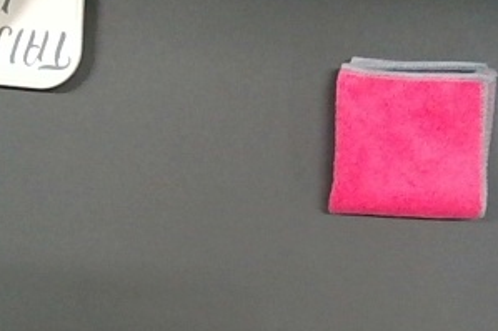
Relative to the camera, the pink cloth located at (412, 120) sits at a depth of 50cm.
For the pink cloth located at (412, 120), the width is 12cm.
The camera's distance to the tray located at (19, 37) comes out to 52cm.
